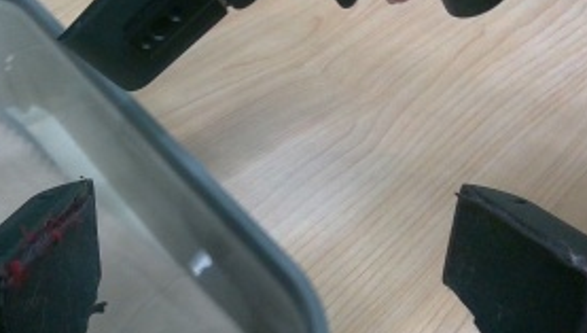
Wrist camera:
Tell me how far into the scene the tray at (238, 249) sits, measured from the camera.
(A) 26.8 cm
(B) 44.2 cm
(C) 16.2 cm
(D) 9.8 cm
C
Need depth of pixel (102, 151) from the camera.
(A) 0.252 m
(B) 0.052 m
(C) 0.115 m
A
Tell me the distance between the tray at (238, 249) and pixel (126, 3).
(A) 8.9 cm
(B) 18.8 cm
A
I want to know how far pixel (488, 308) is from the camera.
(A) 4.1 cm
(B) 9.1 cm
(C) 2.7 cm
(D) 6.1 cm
B
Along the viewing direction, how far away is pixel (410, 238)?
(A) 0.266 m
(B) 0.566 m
A
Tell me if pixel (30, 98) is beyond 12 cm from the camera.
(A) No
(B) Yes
B
